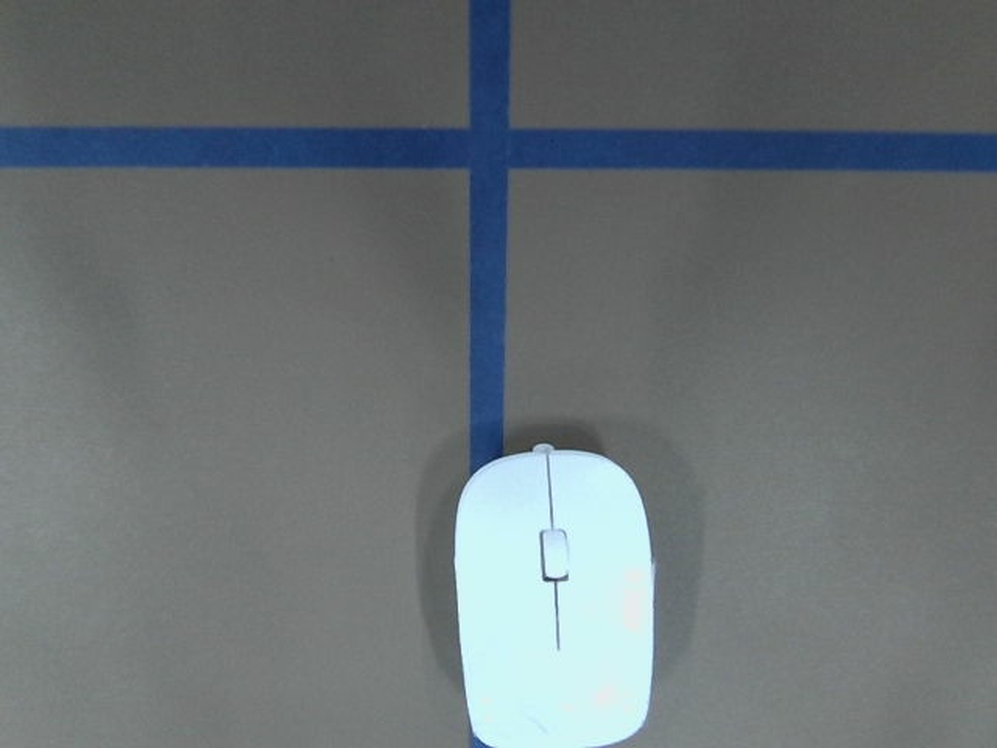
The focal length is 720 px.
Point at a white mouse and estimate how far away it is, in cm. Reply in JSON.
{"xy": [552, 546], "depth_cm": 20.2}
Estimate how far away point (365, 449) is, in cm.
21.3
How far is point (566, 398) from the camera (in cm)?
20.9
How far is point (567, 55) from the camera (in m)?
0.176
